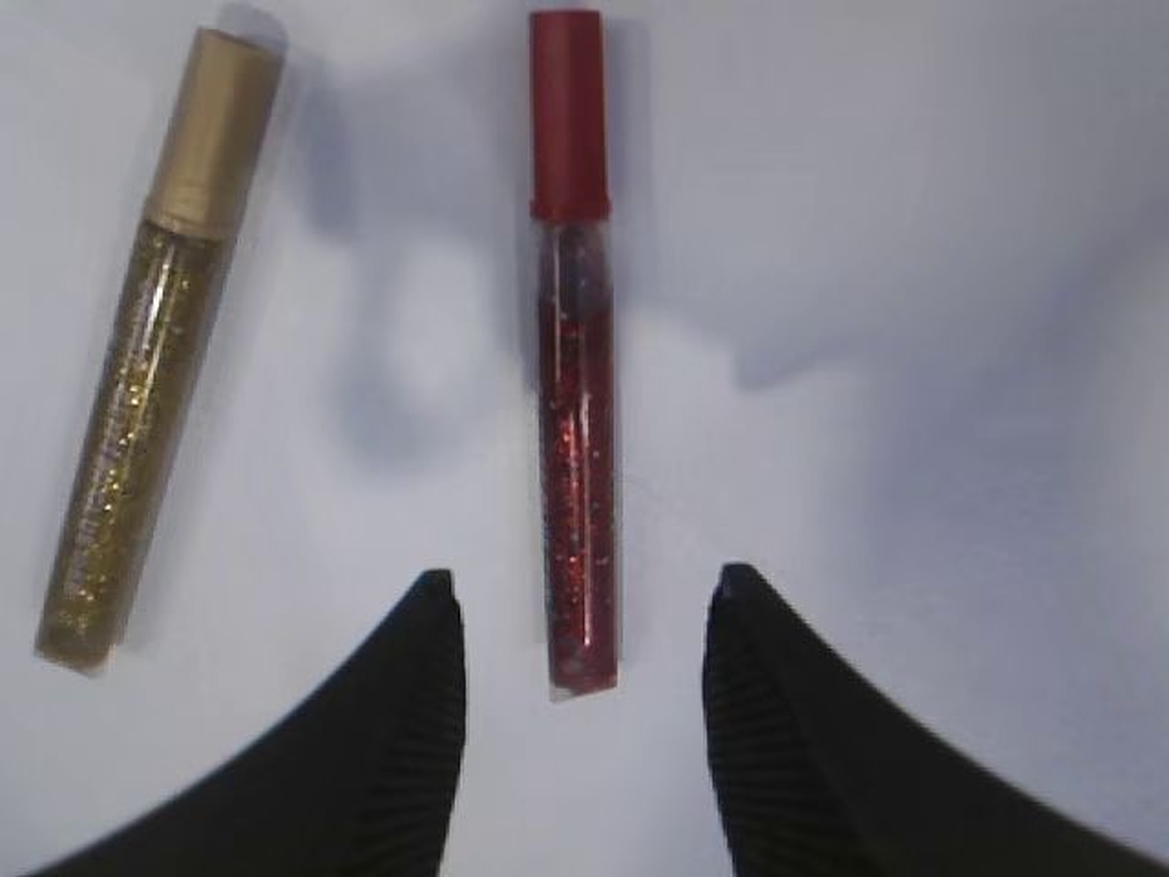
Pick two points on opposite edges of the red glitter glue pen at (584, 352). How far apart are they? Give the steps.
Real size ≈ 1.3 cm
Edge pixels: (539, 354), (612, 352)
Apparent size = √((612 - 539)² + (354 - 352)²) = 73 px
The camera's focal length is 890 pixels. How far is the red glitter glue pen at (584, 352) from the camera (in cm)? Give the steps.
Depth = focal length · real size / apparent size = 890 · 1.3 / 73 = 15.8 cm
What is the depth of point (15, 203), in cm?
16.4
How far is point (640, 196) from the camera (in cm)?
16.0
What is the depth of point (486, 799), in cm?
20.5
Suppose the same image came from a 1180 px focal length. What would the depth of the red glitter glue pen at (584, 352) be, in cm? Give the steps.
Depth = focal length · real size / apparent size = 1180 · 1.3 / 73 = 21.0 cm
